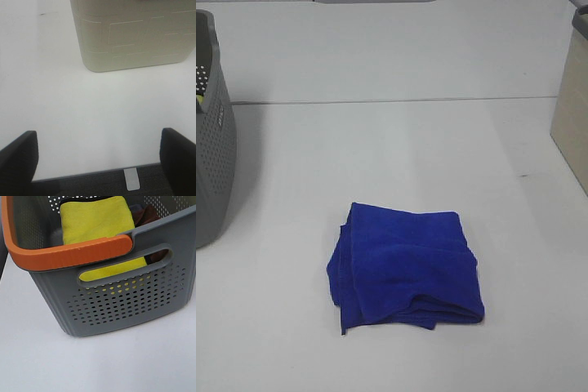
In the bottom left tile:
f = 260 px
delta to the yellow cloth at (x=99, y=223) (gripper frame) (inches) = 0.3 to the right; 2.1 up; 16.3 forward
